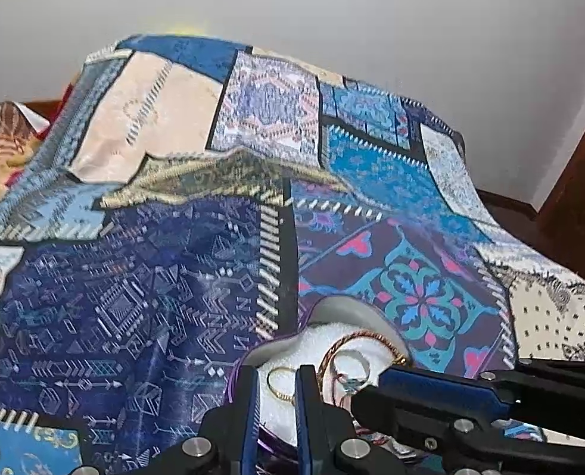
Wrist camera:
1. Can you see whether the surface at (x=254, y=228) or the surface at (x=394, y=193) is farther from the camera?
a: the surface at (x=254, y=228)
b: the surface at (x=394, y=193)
b
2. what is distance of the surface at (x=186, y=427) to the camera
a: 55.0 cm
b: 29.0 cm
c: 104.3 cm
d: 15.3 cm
d
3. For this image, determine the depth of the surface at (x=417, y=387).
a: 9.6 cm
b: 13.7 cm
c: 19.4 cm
b
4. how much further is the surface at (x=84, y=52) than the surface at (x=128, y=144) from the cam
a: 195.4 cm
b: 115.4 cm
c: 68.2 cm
c
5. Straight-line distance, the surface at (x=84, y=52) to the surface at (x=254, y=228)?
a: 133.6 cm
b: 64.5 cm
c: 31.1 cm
a
